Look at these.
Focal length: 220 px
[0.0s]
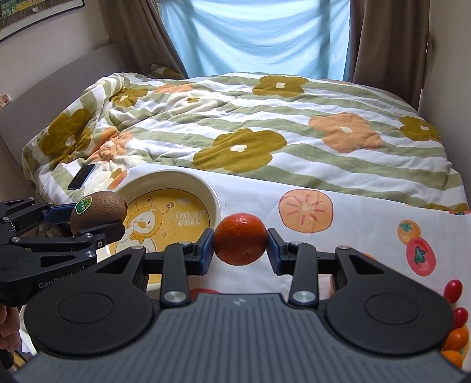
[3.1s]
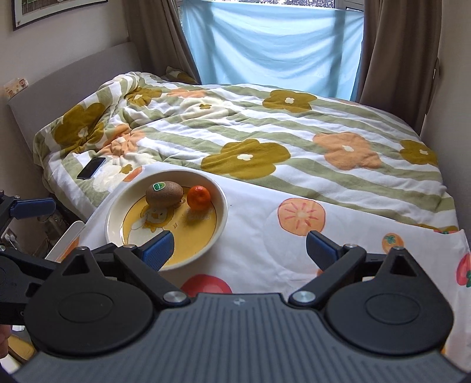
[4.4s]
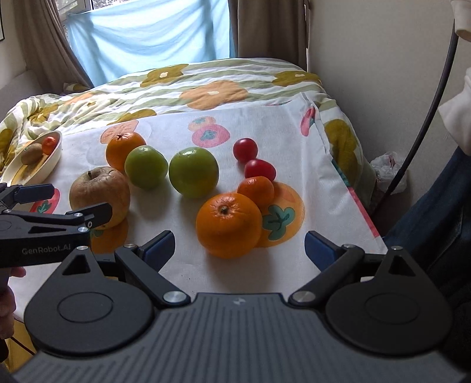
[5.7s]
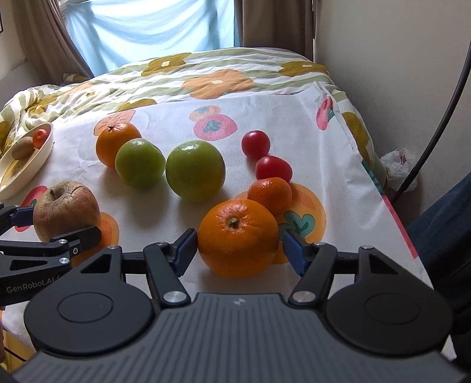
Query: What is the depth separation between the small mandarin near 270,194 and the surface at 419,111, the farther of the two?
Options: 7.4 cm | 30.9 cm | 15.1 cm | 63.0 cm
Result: 30.9 cm
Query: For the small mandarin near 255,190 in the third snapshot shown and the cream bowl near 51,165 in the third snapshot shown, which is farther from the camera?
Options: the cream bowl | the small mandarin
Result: the cream bowl
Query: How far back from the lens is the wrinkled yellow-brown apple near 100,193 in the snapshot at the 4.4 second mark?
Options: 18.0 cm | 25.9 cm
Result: 18.0 cm
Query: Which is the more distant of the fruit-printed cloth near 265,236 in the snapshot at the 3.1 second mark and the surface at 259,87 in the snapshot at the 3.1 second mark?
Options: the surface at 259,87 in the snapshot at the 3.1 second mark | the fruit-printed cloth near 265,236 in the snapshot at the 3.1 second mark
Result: the surface at 259,87 in the snapshot at the 3.1 second mark
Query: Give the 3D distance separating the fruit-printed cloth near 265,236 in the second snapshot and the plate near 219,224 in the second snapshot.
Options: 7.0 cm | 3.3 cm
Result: 7.0 cm
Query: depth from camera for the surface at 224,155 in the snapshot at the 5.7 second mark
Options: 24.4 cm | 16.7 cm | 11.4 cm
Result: 24.4 cm
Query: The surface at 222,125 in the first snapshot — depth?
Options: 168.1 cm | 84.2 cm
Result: 84.2 cm
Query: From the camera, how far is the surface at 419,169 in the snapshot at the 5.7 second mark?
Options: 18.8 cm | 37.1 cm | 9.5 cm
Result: 37.1 cm
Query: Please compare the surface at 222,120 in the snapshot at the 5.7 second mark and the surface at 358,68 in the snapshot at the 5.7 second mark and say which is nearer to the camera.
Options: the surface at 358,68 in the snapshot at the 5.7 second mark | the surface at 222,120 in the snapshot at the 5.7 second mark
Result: the surface at 222,120 in the snapshot at the 5.7 second mark
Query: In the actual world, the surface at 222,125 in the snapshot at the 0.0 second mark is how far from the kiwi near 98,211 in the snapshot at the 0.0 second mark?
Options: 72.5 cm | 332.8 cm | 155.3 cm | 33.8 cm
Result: 72.5 cm
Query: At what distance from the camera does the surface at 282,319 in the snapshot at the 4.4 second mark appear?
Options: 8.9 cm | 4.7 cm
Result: 4.7 cm
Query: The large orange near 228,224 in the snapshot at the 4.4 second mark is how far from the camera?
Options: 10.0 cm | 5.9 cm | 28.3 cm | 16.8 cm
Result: 16.8 cm
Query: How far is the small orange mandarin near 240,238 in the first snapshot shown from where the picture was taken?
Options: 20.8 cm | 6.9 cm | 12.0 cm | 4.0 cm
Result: 12.0 cm
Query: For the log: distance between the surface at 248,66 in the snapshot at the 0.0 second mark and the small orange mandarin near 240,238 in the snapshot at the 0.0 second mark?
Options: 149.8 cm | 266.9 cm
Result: 149.8 cm
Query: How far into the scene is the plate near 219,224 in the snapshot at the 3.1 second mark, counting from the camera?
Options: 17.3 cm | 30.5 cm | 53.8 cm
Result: 30.5 cm
